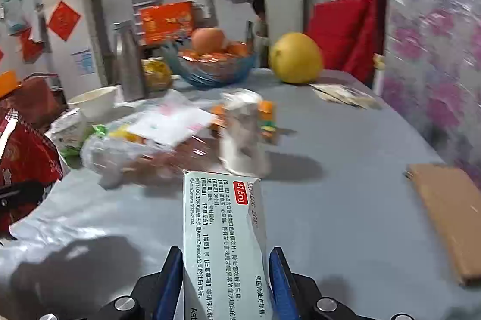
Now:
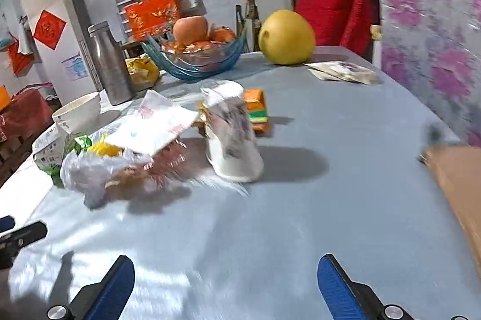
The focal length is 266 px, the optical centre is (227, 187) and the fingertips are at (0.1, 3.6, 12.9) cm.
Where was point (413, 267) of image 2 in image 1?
[395, 262]
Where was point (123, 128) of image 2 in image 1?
[144, 121]
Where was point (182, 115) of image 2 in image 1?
[200, 115]
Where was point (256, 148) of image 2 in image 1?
[264, 152]
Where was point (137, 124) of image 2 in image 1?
[158, 118]
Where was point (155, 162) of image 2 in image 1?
[175, 153]
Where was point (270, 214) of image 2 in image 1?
[273, 208]
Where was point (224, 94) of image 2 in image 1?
[245, 100]
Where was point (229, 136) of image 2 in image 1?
[243, 138]
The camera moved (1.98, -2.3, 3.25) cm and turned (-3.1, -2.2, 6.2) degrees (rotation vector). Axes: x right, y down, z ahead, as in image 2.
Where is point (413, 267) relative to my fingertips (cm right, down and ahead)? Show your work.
Match in image 1: (395, 262)
Lens distortion: too large to triangulate
Estimated depth ~ 15.1 cm
Right of the camera ~ 13.5 cm
Down from the camera ~ 5.8 cm
From the fingertips = (right, down, depth) - fingertips = (13.5, 5.8, 15.1) - (0.1, 3.6, 12.9) = (13.4, 2.2, 2.2) cm
Between the fingers? no
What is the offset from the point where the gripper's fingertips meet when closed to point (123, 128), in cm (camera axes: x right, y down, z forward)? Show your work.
Match in image 1: (144, 121)
Lens distortion: small
Without the rotation = (144, 121) rotated by (3.1, 2.2, -6.2) degrees = (147, 115)
Shift in x = 147 - 123 = 24 px
Pixels from centre = 147 - 227 = -80 px
Depth = (focal length * move right - pixels from centre * move ahead) / shift = (266 * 1.98 - (-80) * 3.25) / 24 = (526.68 - (-260)) / 24 = 786.68 / 24 = 32.8 cm
Right of the camera ~ -13.9 cm
Down from the camera ~ -7.8 cm
From the fingertips = (right, down, depth) - fingertips = (-13.9, -7.8, 32.8) - (0.1, 3.6, 12.9) = (-14.0, -11.4, 19.9) cm
Between the fingers? no
